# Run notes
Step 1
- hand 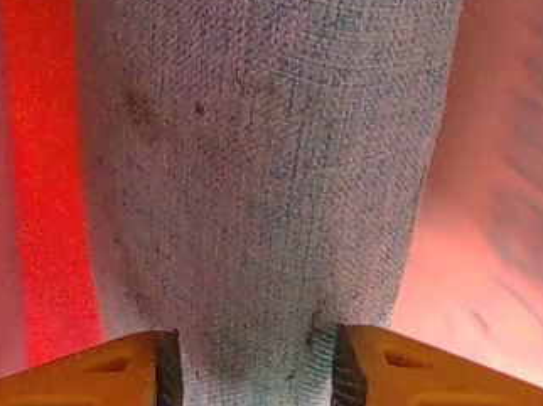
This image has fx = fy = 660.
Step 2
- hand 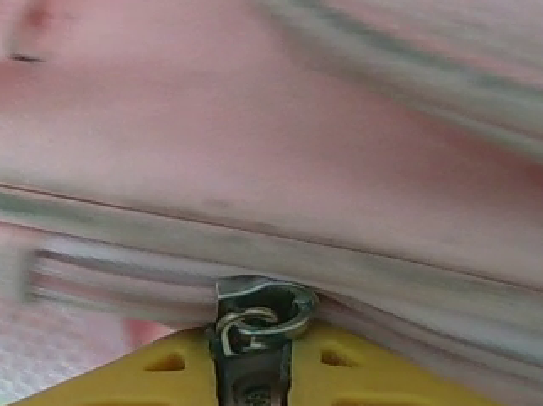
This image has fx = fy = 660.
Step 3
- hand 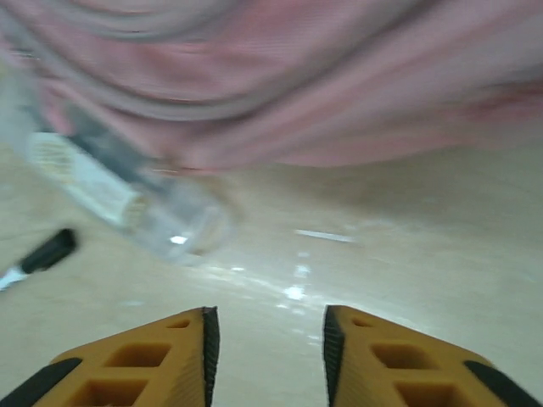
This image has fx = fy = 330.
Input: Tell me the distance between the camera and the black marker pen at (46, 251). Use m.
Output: 0.195
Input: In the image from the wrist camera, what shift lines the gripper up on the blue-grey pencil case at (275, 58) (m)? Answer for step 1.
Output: right 0.001 and up 0.046
